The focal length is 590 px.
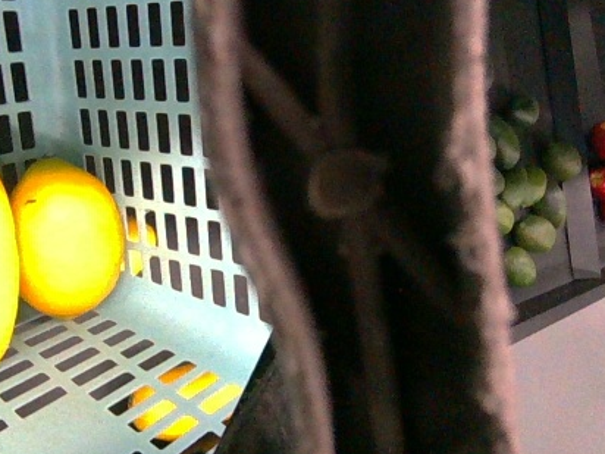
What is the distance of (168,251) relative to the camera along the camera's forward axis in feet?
1.051

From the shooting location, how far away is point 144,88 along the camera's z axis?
29.3 cm

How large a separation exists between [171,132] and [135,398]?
13.0 cm

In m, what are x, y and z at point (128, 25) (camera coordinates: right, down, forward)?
(-0.088, -0.102, 0.286)

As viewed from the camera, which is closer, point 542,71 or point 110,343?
point 110,343

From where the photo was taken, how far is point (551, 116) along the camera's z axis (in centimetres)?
104.7

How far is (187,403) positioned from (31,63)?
0.650 ft

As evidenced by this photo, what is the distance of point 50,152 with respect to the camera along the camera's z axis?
1.053ft

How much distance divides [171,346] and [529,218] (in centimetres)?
80.0

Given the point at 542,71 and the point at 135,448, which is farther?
the point at 542,71

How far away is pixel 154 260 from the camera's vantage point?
12.90 inches

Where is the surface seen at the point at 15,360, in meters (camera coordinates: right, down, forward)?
(-0.144, 0.067, 0.286)

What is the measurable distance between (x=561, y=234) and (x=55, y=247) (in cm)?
96.3

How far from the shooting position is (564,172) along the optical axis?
101.0 centimetres

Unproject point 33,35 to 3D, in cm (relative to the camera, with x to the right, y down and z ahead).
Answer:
(-14.7, -10.4, 30.4)

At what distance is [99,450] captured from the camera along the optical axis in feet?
0.799

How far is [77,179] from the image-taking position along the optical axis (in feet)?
0.952

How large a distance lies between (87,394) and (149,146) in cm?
12.7

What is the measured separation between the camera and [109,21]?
29.2 centimetres

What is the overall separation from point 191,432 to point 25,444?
0.070 m
